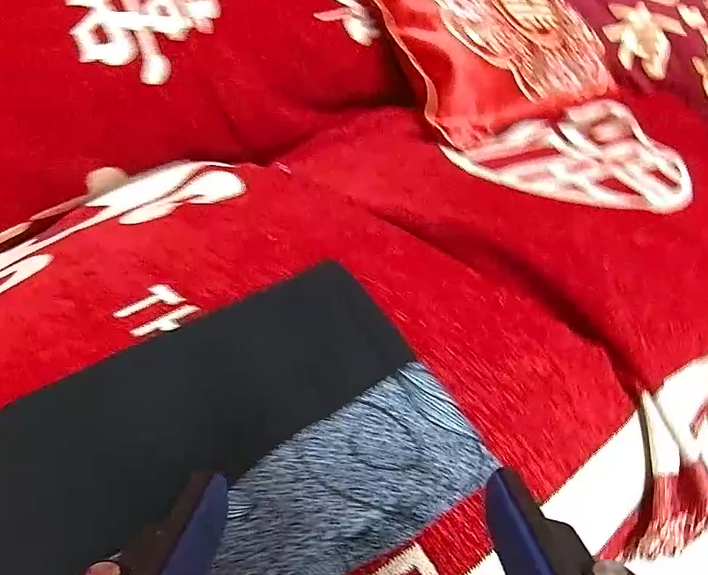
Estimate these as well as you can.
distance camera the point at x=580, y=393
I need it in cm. 26.5 centimeters
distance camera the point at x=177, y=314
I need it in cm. 28.6 centimeters
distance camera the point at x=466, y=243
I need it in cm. 37.4 centimeters
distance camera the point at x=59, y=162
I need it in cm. 41.4 centimeters
